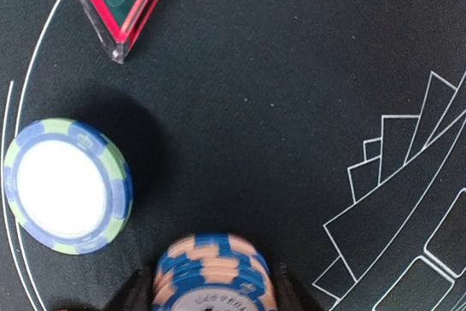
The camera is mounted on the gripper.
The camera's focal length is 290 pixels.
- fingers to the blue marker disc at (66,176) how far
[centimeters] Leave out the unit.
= 6.1
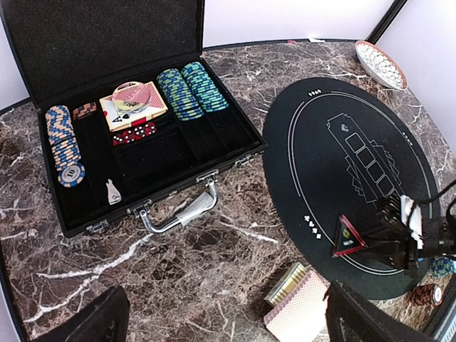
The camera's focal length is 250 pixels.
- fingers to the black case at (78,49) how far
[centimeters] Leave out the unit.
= 36.3
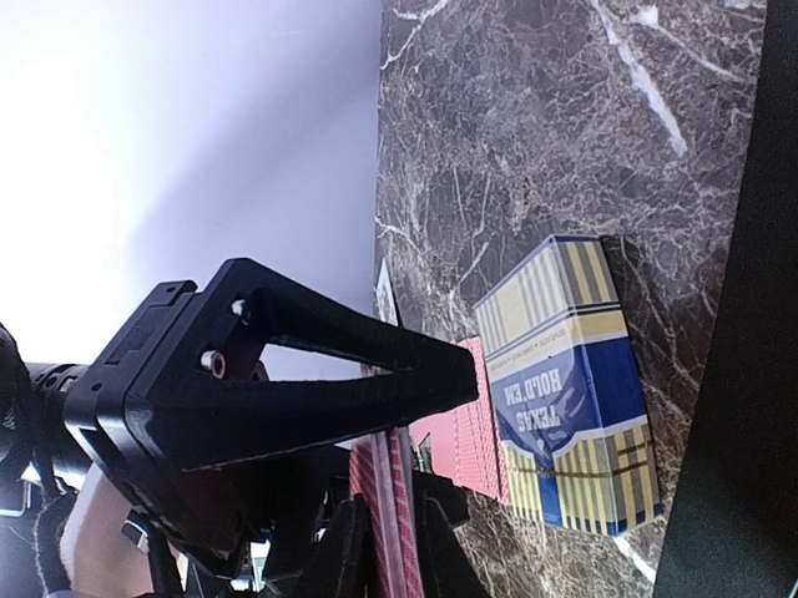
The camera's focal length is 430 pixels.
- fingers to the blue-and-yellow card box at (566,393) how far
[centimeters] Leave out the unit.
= 6.2
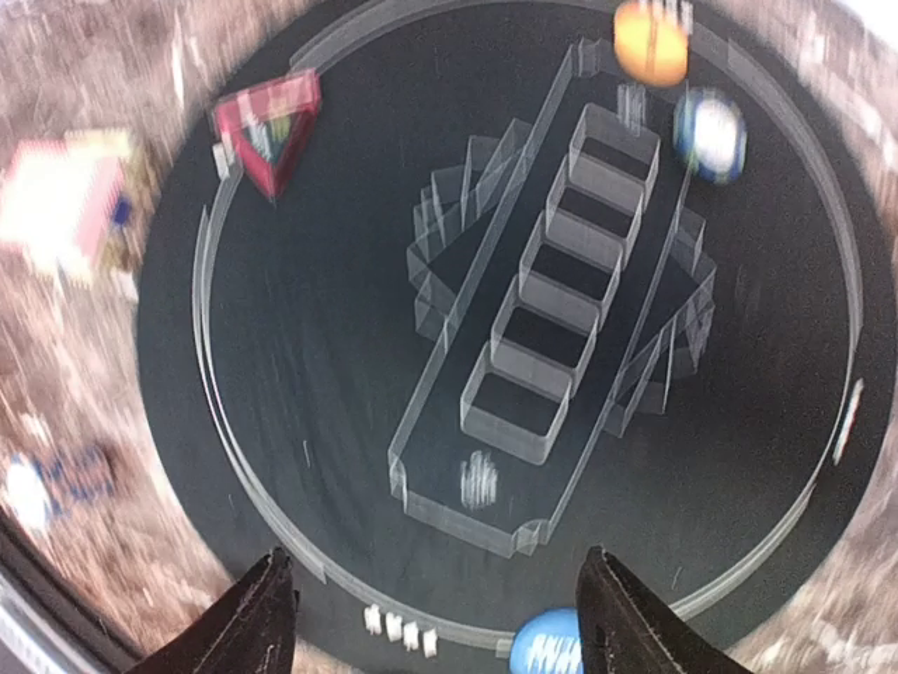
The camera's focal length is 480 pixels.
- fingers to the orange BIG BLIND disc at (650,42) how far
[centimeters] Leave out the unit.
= 29.7
